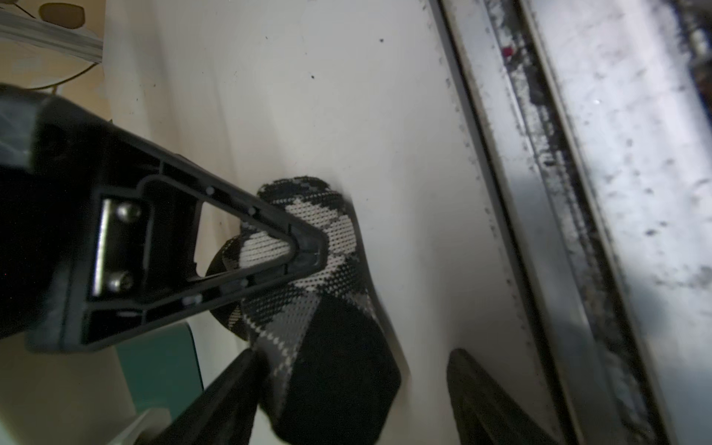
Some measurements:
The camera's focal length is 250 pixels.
Does moving the black-grey-white argyle sock @ (308, 293) a short way to the left in the image take it farther from the metal rail @ (540, 231)?

yes

If the black-grey-white argyle sock @ (308, 293) started tipping sideways toward the metal rail @ (540, 231), which side of the black-grey-white argyle sock @ (308, 293), left or right as the camera sees it, would need a brace?

right

